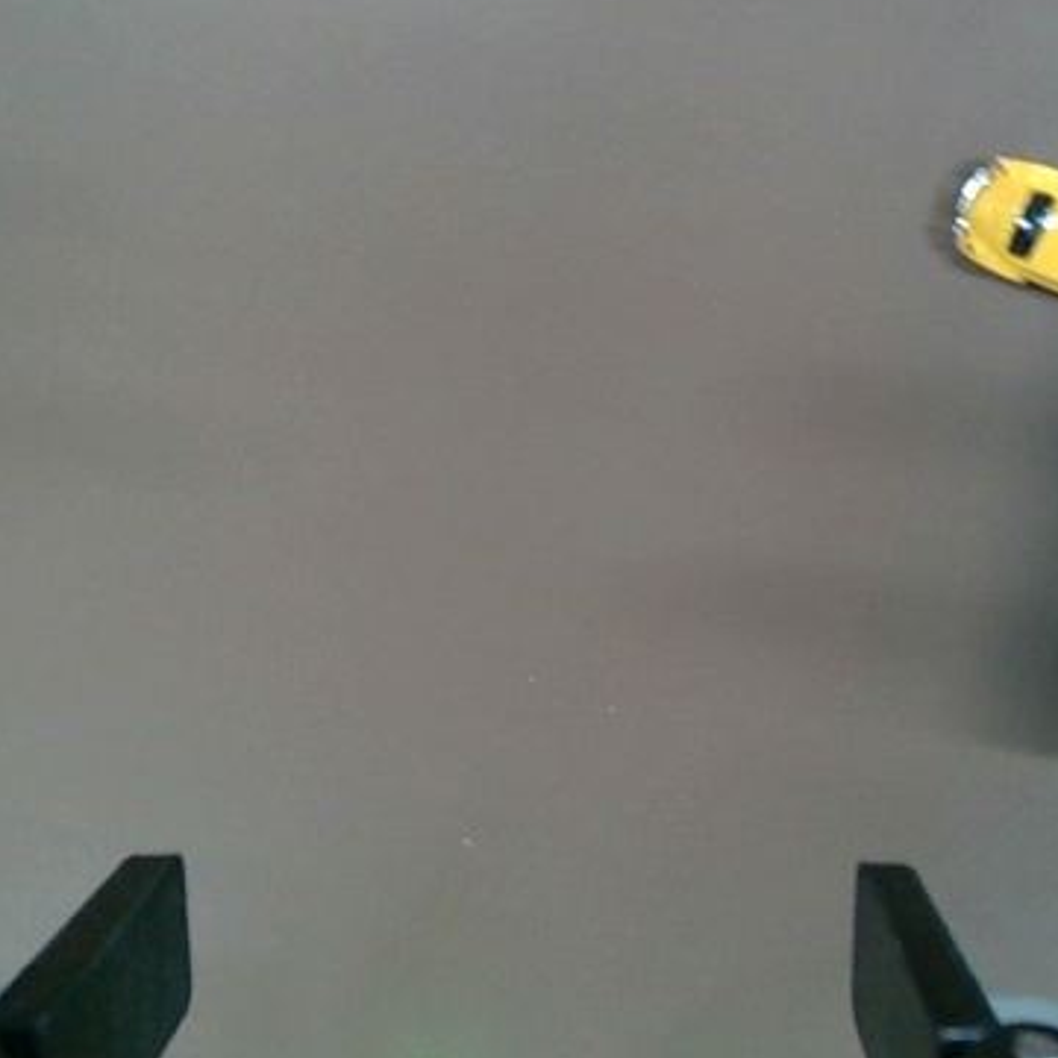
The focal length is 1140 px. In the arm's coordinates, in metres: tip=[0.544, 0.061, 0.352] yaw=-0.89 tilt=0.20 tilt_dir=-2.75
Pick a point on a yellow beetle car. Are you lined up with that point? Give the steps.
Yellow beetle car: pixel (1041, 227)
Going straight down, the gripper lands at: (619, 364)
Error right in the picture ≈ 0.169 m
Error up in the picture ≈ 0.061 m
Picture right, in the arm's axes = (cos(yaw), sin(yaw)) = (cos(-0.89), sin(-0.89)) = (0.629, -0.777)
Picture up, in the arm's axes = (-sin(yaw), cos(yaw)) = (0.777, 0.629)
Move = error right × picture right + error up × picture up = 0.169 × (0.629, -0.777) + 0.061 × (0.777, 0.629) = (0.154, -0.093) m
Target = tip + move = (0.544, 0.061) + (0.154, -0.093) = (0.698, -0.032) m
Length of the move = √(0.154² + (-0.093)²) = 0.180 m
Lined up (within 0.02 m)? 0.180 ≥ 0.02, so no
